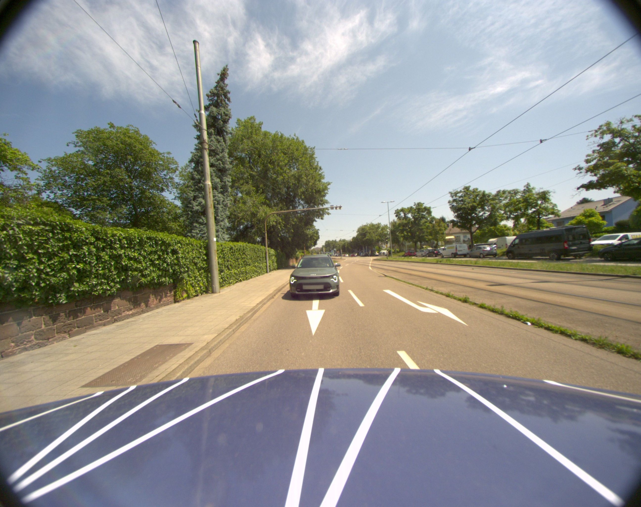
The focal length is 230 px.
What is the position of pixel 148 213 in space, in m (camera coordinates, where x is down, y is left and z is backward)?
(-3.24, 13.17, -17.09)

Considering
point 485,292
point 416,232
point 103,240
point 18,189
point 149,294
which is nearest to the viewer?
point 103,240

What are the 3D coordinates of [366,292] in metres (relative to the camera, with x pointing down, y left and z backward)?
(1.68, -2.08, -10.41)

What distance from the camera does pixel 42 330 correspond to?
4093 mm

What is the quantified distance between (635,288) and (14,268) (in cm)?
1606

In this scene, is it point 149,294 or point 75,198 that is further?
point 75,198

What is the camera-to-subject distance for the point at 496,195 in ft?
94.9

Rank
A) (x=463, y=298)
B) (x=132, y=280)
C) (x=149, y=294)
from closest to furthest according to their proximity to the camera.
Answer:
(x=132, y=280)
(x=149, y=294)
(x=463, y=298)

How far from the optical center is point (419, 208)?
49.1 m

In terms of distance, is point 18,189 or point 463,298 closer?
point 463,298

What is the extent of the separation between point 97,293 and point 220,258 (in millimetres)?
6111

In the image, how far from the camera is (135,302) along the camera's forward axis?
6.14 m

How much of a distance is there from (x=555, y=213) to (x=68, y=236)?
111 feet

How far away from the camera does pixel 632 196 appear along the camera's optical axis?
46.7 feet

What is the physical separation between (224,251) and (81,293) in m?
6.95

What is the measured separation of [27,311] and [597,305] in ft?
41.6

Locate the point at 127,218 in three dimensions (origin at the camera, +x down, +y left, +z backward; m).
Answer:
(-2.88, 14.78, -17.18)

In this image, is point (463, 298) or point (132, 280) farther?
point (463, 298)

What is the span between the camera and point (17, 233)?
142 inches

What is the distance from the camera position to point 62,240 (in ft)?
13.9

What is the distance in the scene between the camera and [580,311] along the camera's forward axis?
19.0ft

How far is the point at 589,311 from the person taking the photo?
5727mm

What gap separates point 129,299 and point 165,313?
1.19 m
